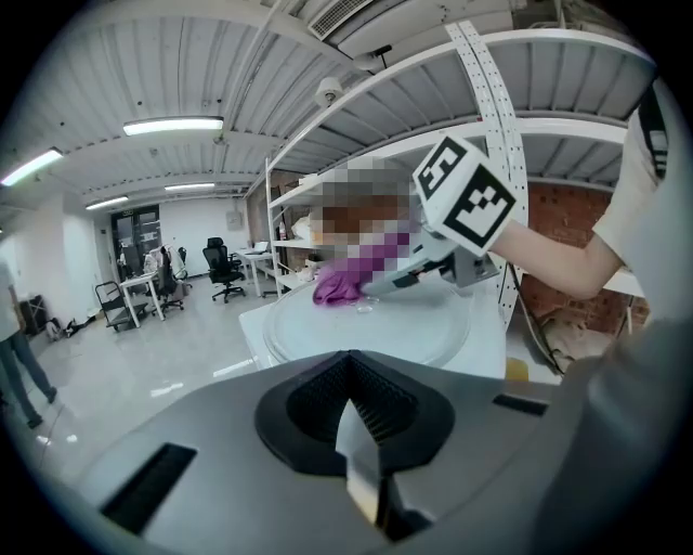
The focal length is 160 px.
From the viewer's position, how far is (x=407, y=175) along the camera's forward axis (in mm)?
886

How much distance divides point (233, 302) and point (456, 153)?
3.35 meters

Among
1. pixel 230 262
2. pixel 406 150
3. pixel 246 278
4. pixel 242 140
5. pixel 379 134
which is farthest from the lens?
pixel 246 278

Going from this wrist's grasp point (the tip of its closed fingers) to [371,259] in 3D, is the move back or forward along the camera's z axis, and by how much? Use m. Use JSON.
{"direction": "forward", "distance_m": 0.081}

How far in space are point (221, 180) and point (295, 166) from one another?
3.43 m

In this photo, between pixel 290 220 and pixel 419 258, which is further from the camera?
pixel 290 220

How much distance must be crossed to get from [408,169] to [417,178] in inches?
34.38

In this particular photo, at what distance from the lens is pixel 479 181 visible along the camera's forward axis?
0.09 meters

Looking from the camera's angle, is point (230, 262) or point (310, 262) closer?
point (310, 262)

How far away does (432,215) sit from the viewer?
0.11m

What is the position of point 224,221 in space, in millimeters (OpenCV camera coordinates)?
(-4114, -1712, 4638)

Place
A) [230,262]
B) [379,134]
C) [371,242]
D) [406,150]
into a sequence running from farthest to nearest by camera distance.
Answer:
[230,262], [379,134], [406,150], [371,242]

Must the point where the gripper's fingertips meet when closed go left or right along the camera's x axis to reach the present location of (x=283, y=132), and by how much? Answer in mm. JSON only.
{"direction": "left", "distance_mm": 1110}

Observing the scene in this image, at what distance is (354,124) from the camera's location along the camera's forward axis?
91.3cm

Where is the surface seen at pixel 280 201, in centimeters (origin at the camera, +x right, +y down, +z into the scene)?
(-61.9, -67.4, 141.1)

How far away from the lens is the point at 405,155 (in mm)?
621

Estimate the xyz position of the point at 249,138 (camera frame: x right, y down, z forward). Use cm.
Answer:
(-165.1, -228.7, 206.4)

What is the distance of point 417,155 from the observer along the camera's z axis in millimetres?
610

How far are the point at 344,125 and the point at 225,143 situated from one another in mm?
1971

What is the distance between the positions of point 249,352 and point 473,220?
2026 millimetres

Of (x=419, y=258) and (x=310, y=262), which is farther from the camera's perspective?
(x=310, y=262)

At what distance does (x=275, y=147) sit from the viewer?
8.186ft

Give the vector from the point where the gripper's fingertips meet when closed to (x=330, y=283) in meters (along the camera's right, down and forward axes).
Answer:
(-0.029, -0.039, 0.101)

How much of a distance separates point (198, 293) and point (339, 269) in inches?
174.74

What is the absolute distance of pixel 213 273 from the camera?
2534 mm

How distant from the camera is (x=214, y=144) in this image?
2003mm

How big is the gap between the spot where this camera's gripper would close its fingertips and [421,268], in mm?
110
